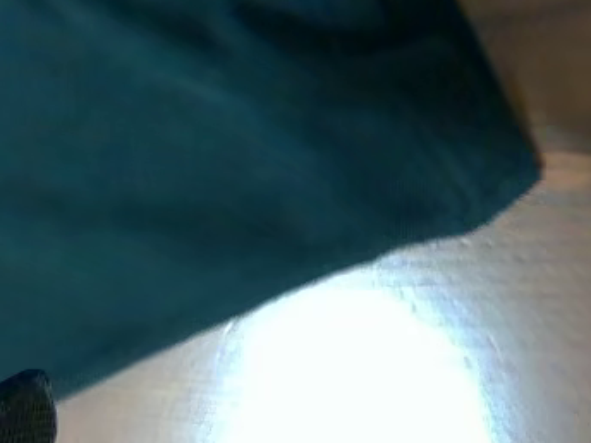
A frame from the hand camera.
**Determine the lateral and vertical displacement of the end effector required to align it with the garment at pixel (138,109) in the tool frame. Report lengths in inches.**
2.3 in left / 1.1 in up

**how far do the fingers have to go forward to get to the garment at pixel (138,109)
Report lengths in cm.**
approx. 10.5 cm

